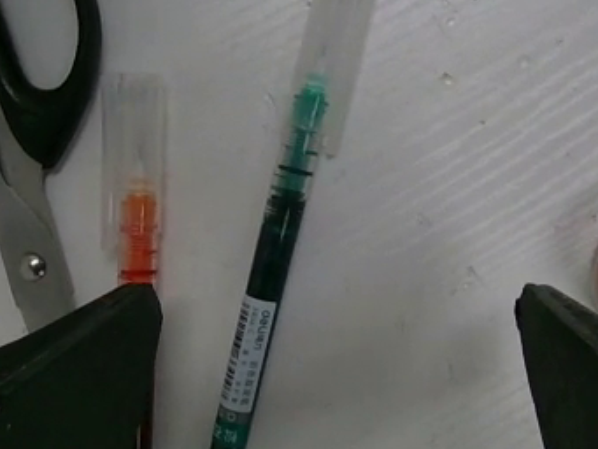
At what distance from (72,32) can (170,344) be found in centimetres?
8.3

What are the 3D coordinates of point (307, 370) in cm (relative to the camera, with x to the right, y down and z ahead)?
(0.3, 3.9, 18.2)

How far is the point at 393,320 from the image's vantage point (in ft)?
0.585

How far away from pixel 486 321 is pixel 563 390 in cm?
6.1

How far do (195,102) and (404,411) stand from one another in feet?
0.318

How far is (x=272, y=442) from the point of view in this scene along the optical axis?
0.605 feet

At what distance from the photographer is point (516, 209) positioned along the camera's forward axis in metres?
0.173

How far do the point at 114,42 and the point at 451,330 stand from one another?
113 mm

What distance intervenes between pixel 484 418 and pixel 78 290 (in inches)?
4.41

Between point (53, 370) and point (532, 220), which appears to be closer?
point (53, 370)

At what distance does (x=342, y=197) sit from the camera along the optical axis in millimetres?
176

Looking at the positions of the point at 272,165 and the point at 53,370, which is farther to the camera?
the point at 272,165

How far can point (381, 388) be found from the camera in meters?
0.181

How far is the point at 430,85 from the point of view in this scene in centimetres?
17.2

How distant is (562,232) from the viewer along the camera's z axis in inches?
6.80

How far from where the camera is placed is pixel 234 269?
18.0cm

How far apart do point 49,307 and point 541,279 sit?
127 mm

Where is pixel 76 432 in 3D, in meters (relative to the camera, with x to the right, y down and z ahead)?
(-0.035, 0.033, 0.112)

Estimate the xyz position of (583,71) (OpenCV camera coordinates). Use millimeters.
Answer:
(72, -39, 168)

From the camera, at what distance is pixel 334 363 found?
0.181m
